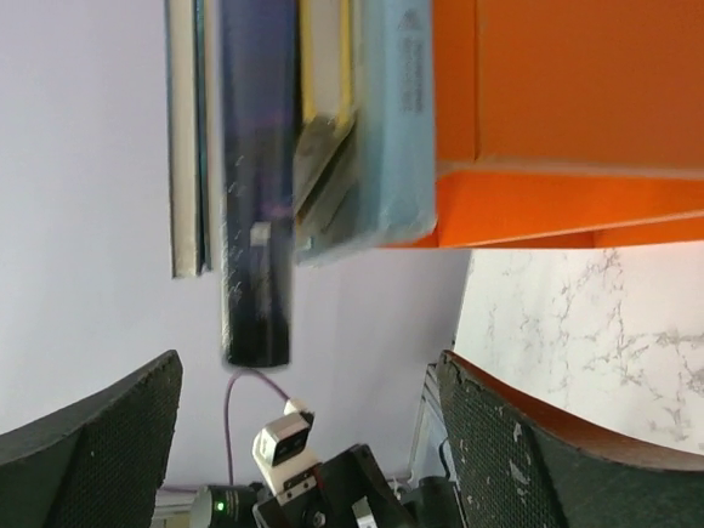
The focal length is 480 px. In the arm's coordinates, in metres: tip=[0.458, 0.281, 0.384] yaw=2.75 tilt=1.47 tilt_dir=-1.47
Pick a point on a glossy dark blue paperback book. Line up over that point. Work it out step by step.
Glossy dark blue paperback book: pixel (257, 29)
Spot straight below the gripper: right of the image
Gap right in the image ≈ 0.055 m, ignoring height (the point only appears left of the landing spot because of the viewpoint)
Gap up in the image ≈ 0.069 m
Image right, in the arm's axes = (cos(yaw), sin(yaw)) = (cos(2.75), sin(2.75)) = (-0.924, 0.382)
Image up, in the arm's axes = (-sin(yaw), cos(yaw)) = (-0.382, -0.924)
Move = gap right × image right + gap up × image up = 0.055 × (-0.924, 0.382) + 0.069 × (-0.382, -0.924) = (-0.077, -0.043) m
New position = tip + move = (0.458, 0.281) + (-0.077, -0.043) = (0.381, 0.238) m
Distance to move = √((-0.077)² + (-0.043)²) = 0.088 m
Lined up already (within 0.02 m)? 0.088 ≥ 0.02, so no
